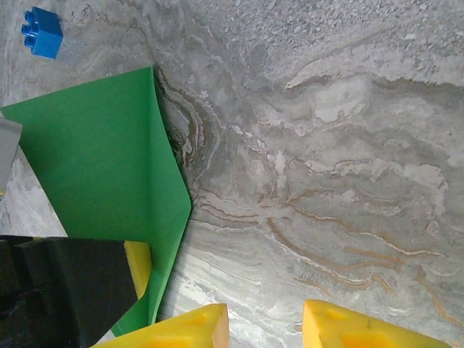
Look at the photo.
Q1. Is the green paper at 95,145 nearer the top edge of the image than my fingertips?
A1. yes

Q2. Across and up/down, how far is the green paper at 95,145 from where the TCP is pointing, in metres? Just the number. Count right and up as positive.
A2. [-0.106, 0.016]

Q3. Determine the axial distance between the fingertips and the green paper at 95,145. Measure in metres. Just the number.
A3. 0.125

